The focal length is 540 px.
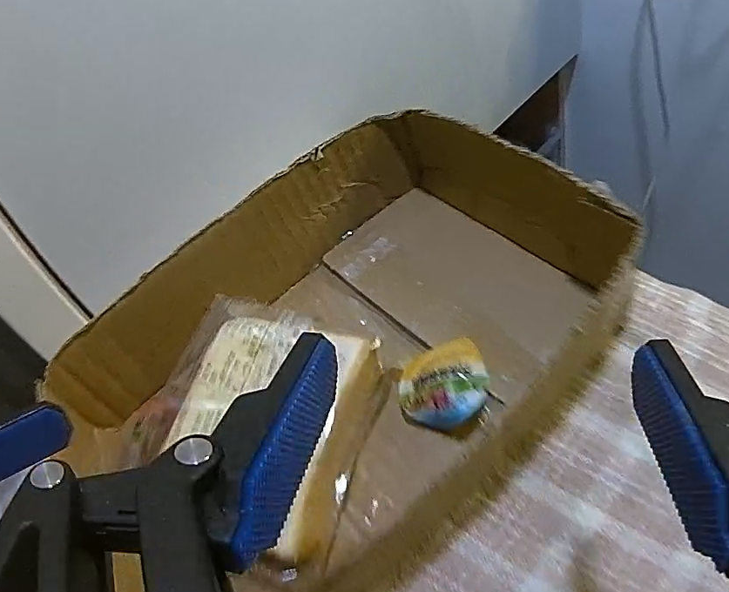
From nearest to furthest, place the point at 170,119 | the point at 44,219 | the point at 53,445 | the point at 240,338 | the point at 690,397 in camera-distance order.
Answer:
1. the point at 690,397
2. the point at 53,445
3. the point at 240,338
4. the point at 44,219
5. the point at 170,119

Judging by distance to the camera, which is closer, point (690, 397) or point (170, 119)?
point (690, 397)

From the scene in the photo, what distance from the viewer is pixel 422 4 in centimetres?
39.1

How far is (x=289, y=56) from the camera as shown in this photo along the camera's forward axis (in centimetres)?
33.3

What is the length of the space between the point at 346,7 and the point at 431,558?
34.4 centimetres

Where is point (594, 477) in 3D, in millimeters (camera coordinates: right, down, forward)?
(92, 80, 203)

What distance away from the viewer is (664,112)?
57.8cm

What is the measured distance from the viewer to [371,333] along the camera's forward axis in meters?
0.274

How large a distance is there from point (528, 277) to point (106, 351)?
224 mm

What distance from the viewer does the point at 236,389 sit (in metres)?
0.221

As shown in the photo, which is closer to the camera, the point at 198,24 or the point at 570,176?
the point at 570,176

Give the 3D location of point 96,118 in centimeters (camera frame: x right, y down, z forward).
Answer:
(-15.4, -8.9, 26.2)

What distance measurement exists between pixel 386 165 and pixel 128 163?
0.513 ft

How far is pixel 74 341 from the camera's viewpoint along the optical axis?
0.806ft

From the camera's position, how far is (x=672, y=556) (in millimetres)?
171

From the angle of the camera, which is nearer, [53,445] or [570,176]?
[53,445]

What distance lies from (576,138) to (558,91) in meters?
0.087

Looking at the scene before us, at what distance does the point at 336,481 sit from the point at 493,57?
44.3cm

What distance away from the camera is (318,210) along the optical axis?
30.0 centimetres

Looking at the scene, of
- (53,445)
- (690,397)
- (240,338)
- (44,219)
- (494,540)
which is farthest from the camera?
(44,219)

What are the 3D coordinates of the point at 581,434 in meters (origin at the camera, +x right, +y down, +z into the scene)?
(0.090, 0.063, 0.215)

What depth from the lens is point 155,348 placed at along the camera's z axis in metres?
0.275

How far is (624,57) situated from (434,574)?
0.624 meters
